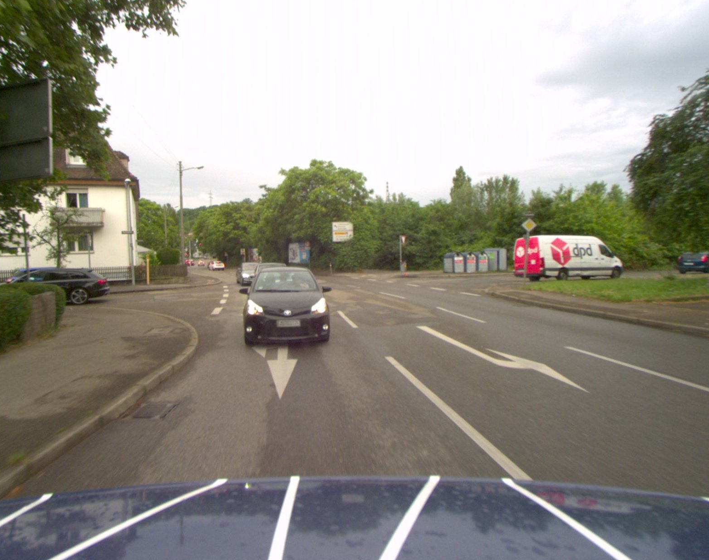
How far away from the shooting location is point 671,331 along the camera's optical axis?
9972 mm

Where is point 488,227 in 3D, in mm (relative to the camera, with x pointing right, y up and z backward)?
(14490, 5935, -48599)

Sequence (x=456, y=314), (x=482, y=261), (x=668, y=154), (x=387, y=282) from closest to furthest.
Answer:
(x=456, y=314)
(x=668, y=154)
(x=387, y=282)
(x=482, y=261)

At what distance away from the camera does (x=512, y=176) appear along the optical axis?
45.1 m

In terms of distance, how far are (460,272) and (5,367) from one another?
105 feet

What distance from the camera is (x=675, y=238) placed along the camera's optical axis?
16127 mm

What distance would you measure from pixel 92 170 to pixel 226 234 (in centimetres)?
7027

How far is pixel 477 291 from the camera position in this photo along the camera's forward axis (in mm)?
21502

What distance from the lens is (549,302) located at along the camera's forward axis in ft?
49.4

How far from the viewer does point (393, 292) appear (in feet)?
67.5

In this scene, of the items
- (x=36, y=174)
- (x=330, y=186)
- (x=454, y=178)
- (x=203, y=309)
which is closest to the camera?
(x=36, y=174)

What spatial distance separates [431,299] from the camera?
1741 cm

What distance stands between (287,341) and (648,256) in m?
41.8

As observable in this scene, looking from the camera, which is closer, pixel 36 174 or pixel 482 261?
pixel 36 174

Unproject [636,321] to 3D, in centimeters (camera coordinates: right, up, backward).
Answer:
(674, -98, -1124)

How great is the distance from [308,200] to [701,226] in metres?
33.9

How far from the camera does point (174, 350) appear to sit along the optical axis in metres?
7.45

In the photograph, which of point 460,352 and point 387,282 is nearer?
point 460,352

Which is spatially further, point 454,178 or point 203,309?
point 454,178

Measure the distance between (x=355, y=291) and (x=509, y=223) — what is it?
80.6ft

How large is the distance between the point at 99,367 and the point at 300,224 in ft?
127

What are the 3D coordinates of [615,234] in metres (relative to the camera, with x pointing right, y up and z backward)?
(20.84, 3.72, -37.07)

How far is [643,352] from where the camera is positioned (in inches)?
325
